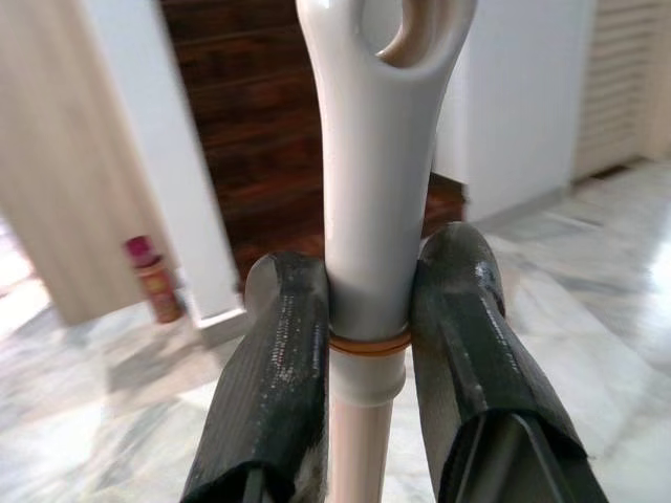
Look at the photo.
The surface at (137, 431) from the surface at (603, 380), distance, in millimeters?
1147 mm
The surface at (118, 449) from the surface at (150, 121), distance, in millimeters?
798 mm
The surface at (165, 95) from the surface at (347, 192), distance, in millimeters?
1060 mm
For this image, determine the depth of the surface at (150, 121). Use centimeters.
100.4 cm
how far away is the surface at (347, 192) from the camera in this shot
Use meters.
0.079 m
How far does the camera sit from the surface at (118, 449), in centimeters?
104.5 cm
